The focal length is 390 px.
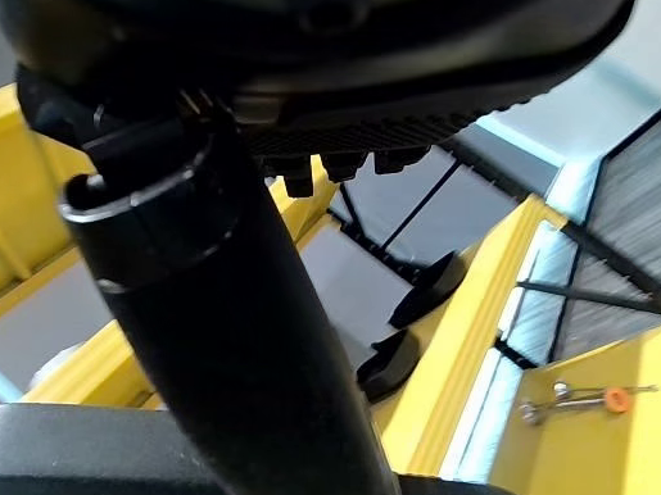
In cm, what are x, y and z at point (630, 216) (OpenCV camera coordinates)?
(116.2, -12.4, 159.4)

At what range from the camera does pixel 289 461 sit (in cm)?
7.2

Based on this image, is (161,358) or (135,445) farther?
(135,445)

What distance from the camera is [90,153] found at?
53 millimetres

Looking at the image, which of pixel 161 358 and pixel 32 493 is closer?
pixel 161 358

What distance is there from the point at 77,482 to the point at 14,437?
27 mm

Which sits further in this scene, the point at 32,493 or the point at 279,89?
the point at 32,493

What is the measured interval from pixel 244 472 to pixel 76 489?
0.064 m

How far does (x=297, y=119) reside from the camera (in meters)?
0.063

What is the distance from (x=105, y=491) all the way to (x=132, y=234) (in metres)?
0.090

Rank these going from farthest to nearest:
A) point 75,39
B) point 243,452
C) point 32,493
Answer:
point 32,493 → point 243,452 → point 75,39

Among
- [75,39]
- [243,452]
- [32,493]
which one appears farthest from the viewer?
[32,493]

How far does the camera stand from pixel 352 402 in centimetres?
7.8

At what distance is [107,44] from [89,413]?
0.127 metres

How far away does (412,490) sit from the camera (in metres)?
0.118

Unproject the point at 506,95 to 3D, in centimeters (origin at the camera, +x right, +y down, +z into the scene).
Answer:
(2.7, -2.4, 6.3)

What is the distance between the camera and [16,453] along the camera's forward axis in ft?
0.340

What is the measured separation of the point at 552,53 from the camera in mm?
57

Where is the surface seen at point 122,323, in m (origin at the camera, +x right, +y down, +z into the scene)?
(-0.032, 0.012, 0.058)

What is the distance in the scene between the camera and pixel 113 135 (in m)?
0.052

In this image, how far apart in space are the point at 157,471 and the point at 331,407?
68 mm

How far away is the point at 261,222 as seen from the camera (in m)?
0.060
